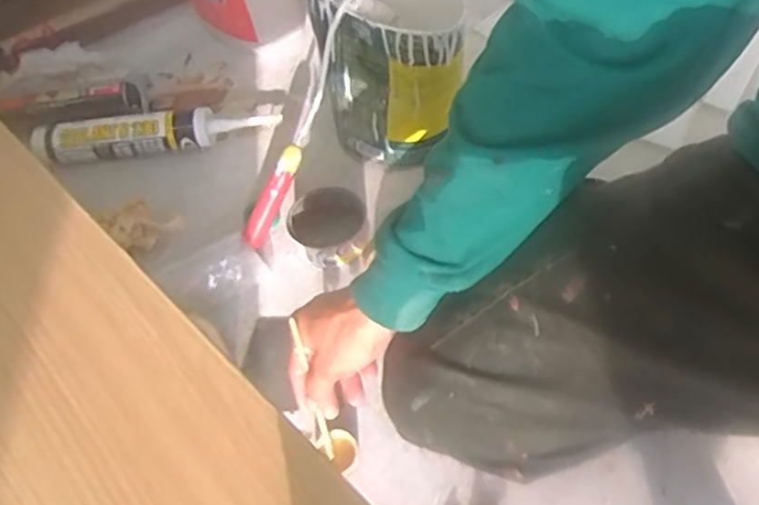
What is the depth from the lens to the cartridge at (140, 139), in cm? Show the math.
Opposite edges: (31, 149), (282, 117)
Real span across the line of sight ≈ 31.9 cm
Span in the image = sqrt((282 - 31)^2 + (149 - 117)^2) = 253 px
Focal length ≈ 690 px
Distance from the camera = focal length * real span / span in the image = 690 * 31.9 / 253 = 87.0 cm
